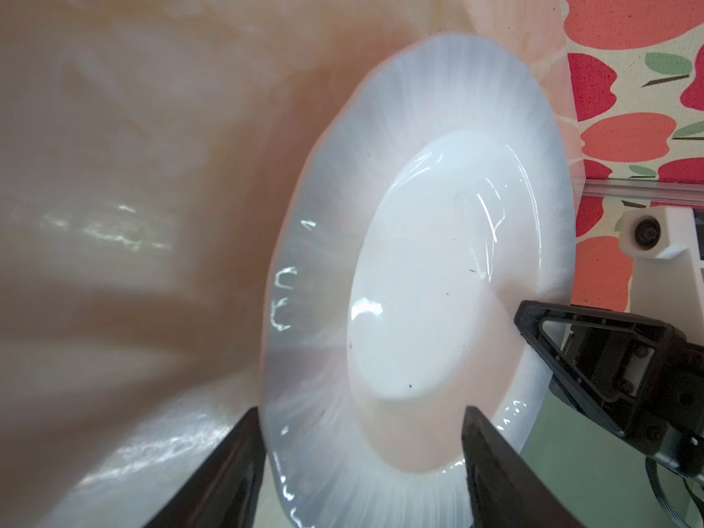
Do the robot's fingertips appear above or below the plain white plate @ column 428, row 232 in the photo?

Below

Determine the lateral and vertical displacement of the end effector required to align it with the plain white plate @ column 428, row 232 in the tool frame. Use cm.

Right: 3.1 centimeters, up: 2.3 centimeters

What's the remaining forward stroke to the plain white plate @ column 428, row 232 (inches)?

3.0 inches

